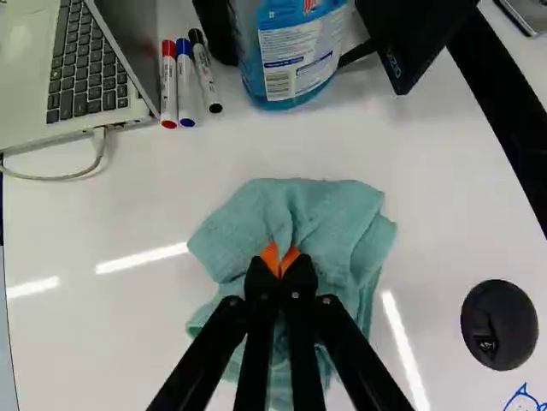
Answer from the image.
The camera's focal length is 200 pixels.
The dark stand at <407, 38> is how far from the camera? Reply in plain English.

Somewhere near 0.180 m.

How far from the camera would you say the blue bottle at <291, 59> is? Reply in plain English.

Its depth is about 0.186 m.

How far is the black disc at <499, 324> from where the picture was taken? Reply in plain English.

Roughly 0.205 m.

